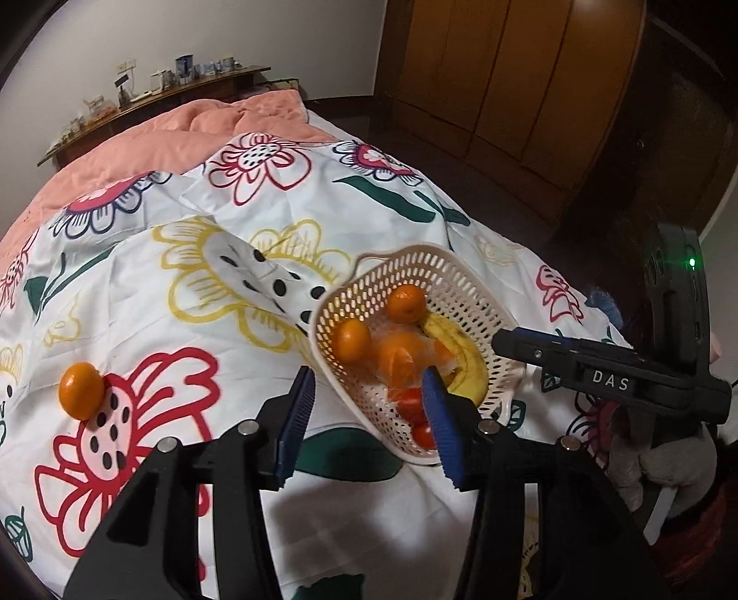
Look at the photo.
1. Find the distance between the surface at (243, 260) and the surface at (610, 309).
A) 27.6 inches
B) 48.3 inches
B)
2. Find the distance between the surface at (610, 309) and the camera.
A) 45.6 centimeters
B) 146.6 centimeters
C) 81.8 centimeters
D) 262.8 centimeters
C)
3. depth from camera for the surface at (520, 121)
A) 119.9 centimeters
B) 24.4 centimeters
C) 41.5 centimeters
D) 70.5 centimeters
A)
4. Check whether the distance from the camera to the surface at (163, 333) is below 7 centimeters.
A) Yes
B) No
B)
